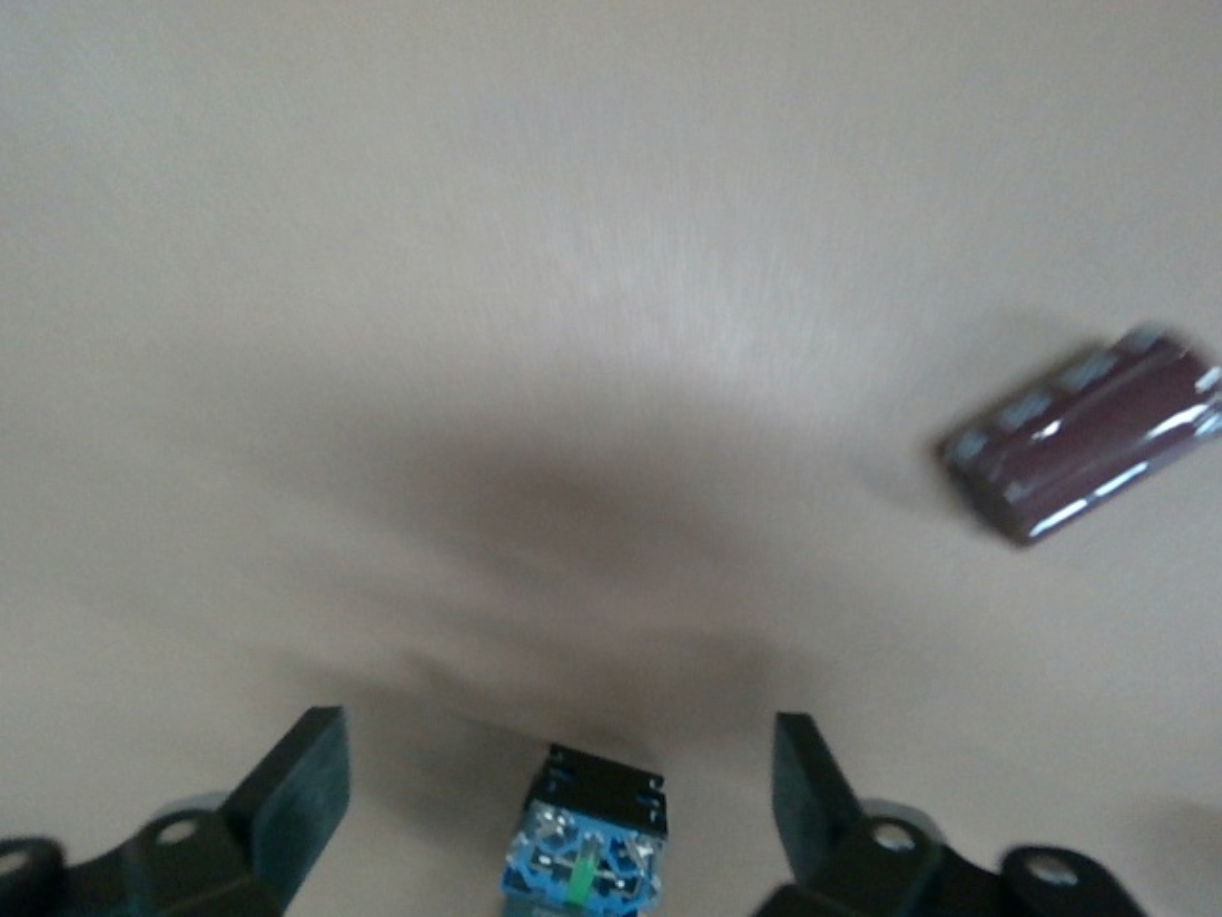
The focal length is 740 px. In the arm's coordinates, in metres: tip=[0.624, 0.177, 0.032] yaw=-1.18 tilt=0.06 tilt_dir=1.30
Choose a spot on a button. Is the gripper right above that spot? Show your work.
Button: pixel (589, 843)
Going straight down, the gripper lands at: (579, 676)
Error right in the picture ≈ 0.003 m
Error up in the picture ≈ -0.032 m
Picture right, in the arm's axes = (cos(yaw), sin(yaw)) = (cos(-1.18), sin(-1.18)) = (0.381, -0.925)
Picture up, in the arm's axes = (-sin(yaw), cos(yaw)) = (0.925, 0.381)
Move = error right × picture right + error up × picture up = 0.003 × (0.381, -0.925) + (-0.032) × (0.925, 0.381) = (-0.028, -0.015) m
Target = tip + move = (0.624, 0.177) + (-0.028, -0.015) = (0.596, 0.162) m
Distance to move = √((-0.028)² + (-0.015)²) = 0.032 m
Lined up (within 0.02 m)? 0.032 ≥ 0.02, so no
